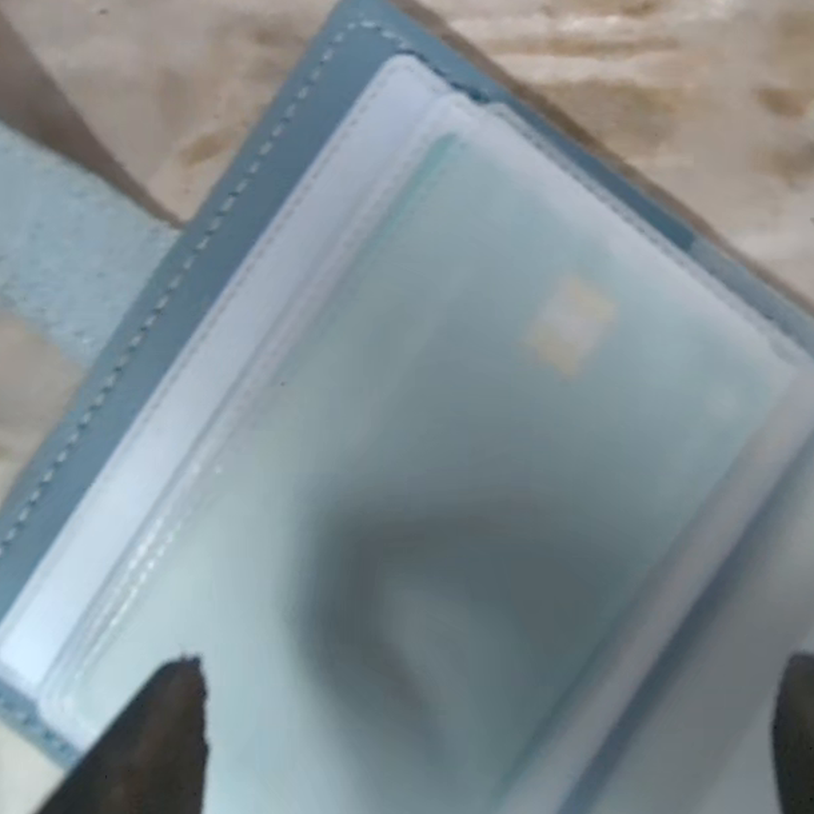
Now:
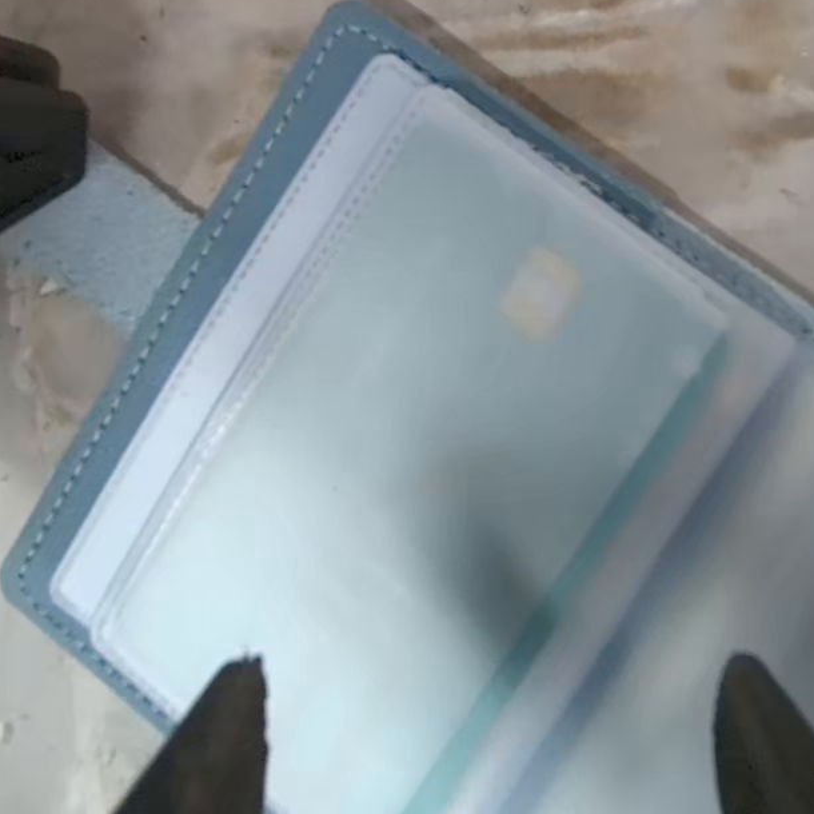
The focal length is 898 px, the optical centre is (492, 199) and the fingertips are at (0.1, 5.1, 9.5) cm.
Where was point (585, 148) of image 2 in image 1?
[612, 167]
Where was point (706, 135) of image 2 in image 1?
[738, 157]
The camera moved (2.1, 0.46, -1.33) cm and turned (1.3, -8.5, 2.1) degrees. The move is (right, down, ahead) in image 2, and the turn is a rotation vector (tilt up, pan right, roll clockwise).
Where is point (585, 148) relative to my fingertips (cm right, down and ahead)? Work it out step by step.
Match in image 1: (612, 167)
Lens distortion: small
Corrected for the turn = (612, 167) rotated by (-1.3, 8.5, -2.1) degrees = (750, 180)
Shift in x = 750 - 585 = 165 px
Pixels from centre = 750 - 492 = 258 px
Depth = (focal length * move right - pixels from centre * move ahead) / shift = (898 * 2.1 - 258 * (-1.33)) / 165 = (1885.8 - (-343.14)) / 165 = 2228.94 / 165 = 13.5 cm
Right of the camera = (x - centre x) * depth / focal length = (585 - 492) * 13.5 / 898 = 1.4 cm
Down from the camera = (y - centre y) * depth / focal length = (148 - 199) * 13.5 / 898 = -0.8 cm
From the fingertips = (right, down, depth) - fingertips = (1.4, -0.8, 13.5) - (0.1, 5.1, 9.5) = (1.3, -5.9, 4.0) cm
Between the fingers? no
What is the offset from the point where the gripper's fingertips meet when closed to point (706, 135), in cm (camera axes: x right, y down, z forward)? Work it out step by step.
Match in image 1: (738, 157)
Lens distortion: small
Corrected for the turn = (738, 157) rotated by (-1.3, 8.5, -2.1) degrees = (887, 164)
Shift in x = 887 - 706 = 181 px
Pixels from centre = 887 - 492 = 395 px
Depth = (focal length * move right - pixels from centre * move ahead) / shift = (898 * 2.1 - 395 * (-1.33)) / 181 = (1885.8 - (-525.35)) / 181 = 2411.15 / 181 = 13.3 cm
Right of the camera = (x - centre x) * depth / focal length = (706 - 492) * 13.3 / 898 = 3.2 cm
Down from the camera = (y - centre y) * depth / focal length = (135 - 199) * 13.3 / 898 = -0.9 cm
From the fingertips = (right, down, depth) - fingertips = (3.2, -0.9, 13.3) - (0.1, 5.1, 9.5) = (3.1, -6.0, 3.8) cm
Between the fingers? no
